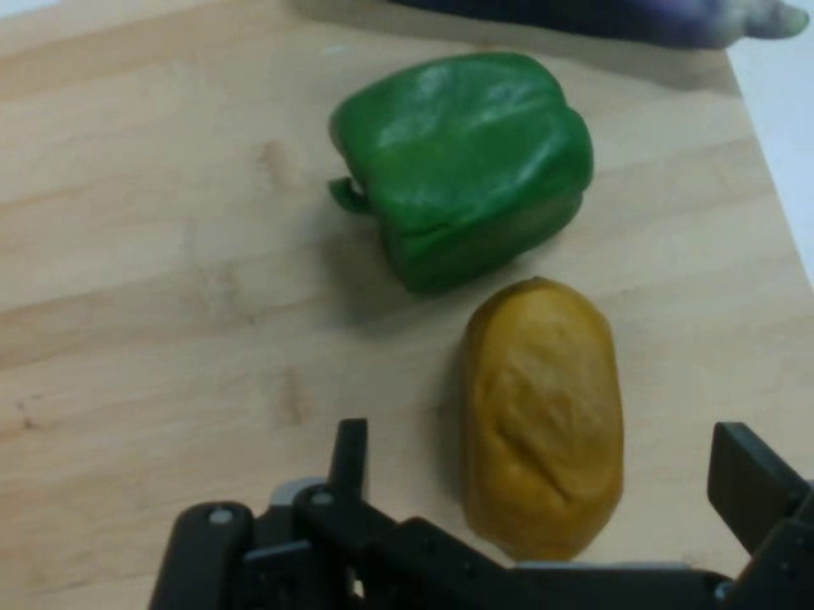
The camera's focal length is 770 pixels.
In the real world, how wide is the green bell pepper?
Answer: ~75 mm
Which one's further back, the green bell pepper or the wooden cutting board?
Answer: The wooden cutting board
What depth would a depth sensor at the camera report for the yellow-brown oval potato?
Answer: ~231 mm
